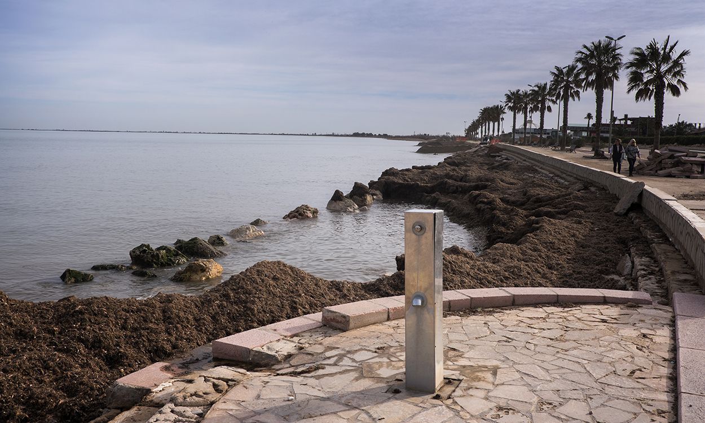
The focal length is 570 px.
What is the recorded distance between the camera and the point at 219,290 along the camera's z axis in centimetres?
739

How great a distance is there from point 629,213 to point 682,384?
33.0 feet

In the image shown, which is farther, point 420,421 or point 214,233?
point 214,233

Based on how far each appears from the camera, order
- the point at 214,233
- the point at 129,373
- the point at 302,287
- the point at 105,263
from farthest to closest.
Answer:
the point at 214,233
the point at 105,263
the point at 302,287
the point at 129,373

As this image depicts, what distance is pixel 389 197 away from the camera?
32.7m

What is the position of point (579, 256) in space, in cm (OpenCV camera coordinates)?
(403, 81, 1014)

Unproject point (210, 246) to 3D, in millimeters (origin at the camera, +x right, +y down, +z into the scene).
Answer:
(-4076, 993, 16344)

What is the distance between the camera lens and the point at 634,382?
4.35 meters

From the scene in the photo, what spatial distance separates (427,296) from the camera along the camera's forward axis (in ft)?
13.7

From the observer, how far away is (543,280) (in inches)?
344

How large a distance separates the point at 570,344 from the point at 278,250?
1276 centimetres

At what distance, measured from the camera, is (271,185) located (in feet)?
145

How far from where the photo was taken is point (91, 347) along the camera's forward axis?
5.64m

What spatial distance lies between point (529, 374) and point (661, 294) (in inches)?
136

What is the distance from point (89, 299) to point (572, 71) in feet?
206

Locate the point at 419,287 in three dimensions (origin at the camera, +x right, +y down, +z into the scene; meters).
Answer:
(0.49, 0.56, 4.18)

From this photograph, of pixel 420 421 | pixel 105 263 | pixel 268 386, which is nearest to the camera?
pixel 420 421

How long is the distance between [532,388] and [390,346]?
1.41 m

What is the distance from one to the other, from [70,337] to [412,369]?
359cm

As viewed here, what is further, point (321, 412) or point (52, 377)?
point (52, 377)

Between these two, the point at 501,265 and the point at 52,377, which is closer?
the point at 52,377

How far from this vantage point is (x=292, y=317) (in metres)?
7.08

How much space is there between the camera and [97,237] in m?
20.1
